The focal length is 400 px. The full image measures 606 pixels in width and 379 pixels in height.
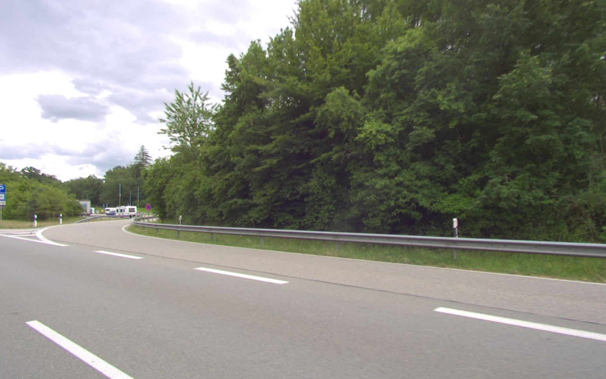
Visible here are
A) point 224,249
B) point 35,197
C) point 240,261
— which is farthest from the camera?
point 35,197

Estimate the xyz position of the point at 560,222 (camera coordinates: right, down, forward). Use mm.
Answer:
(7875, 974, 12056)

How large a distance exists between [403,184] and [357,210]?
2.65 m

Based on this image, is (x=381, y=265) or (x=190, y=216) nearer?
(x=381, y=265)

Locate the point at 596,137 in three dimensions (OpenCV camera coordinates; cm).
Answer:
(891, -152, 1203)

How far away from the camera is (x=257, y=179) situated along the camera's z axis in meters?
19.4

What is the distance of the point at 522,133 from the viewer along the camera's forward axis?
1117cm

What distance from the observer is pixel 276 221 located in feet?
71.7

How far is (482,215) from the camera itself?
13.2 meters

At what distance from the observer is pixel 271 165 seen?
1783 cm

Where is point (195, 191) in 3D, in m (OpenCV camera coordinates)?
(-7.32, 0.13, 27.00)

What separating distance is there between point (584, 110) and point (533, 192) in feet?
13.0

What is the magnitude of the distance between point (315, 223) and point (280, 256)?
5.91 m

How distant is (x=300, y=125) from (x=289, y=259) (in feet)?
32.3

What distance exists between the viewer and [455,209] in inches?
509

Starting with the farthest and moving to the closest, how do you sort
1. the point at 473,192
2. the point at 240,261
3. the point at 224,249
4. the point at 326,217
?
the point at 326,217 → the point at 224,249 → the point at 473,192 → the point at 240,261

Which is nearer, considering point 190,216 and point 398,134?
point 398,134

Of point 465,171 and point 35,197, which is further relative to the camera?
point 35,197

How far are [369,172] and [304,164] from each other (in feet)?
15.4

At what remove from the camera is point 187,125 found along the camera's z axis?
3503 centimetres

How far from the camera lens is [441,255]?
11150mm

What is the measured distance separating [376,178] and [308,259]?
4.27m

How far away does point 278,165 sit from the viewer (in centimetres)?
1875
